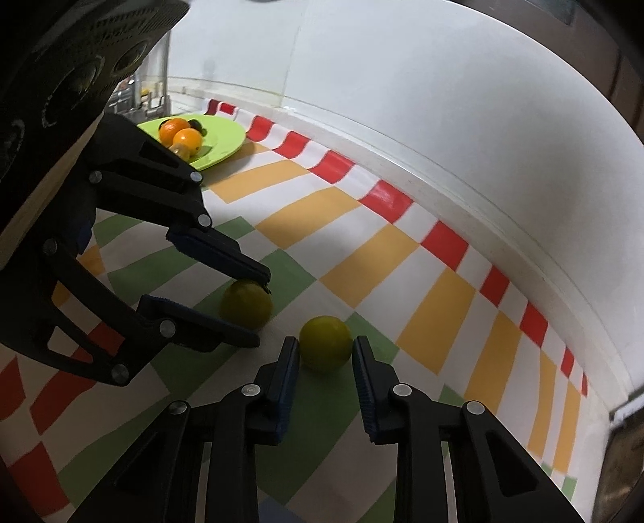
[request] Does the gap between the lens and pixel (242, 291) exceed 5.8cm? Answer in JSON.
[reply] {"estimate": true}
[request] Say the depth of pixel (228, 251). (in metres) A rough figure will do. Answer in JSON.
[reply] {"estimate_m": 0.12}
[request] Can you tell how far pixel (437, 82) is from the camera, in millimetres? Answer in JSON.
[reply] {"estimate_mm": 165}
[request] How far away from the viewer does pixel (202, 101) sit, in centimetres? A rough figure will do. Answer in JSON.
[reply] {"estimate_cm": 34}
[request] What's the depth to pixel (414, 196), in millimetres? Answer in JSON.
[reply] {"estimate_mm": 237}
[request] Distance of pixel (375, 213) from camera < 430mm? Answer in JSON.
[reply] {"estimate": true}
